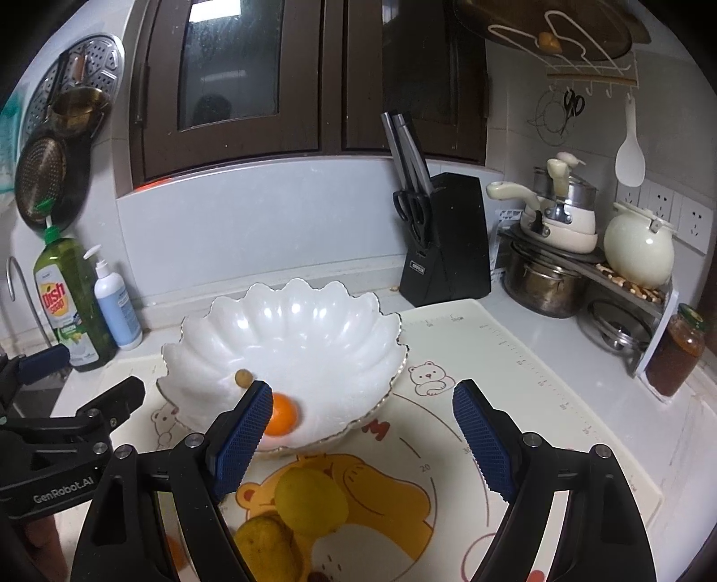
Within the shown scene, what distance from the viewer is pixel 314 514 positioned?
15.2cm

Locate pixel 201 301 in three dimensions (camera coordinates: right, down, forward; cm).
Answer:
(-28.1, -1.3, 42.7)

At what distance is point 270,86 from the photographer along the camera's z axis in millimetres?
356

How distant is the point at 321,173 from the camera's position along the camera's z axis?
41.1cm

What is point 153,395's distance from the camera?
282 mm

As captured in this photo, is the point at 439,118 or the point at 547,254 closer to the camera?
the point at 547,254

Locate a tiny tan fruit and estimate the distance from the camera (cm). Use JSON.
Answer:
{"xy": [243, 378], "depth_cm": 29.7}

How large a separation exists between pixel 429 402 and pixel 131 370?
0.440 m

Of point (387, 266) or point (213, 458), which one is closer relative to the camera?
point (213, 458)

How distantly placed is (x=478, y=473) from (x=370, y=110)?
1.923 feet

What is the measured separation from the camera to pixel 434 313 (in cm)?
45.6

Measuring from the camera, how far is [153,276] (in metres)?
0.382

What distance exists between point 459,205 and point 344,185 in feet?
0.627

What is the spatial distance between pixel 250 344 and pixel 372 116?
0.459 m

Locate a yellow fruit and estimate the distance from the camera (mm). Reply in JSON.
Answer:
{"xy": [311, 498], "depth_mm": 159}

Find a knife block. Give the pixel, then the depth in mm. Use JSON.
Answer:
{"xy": [443, 241], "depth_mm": 409}

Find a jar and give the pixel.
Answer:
[676, 353]

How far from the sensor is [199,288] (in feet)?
1.397

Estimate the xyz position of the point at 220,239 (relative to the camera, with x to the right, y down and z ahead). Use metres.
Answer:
(-0.233, -0.114, 0.404)

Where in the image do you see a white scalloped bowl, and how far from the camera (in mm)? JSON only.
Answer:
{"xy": [304, 331], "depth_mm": 389}

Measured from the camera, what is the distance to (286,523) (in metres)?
0.155

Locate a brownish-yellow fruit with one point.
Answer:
[265,546]

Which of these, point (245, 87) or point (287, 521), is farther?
point (245, 87)
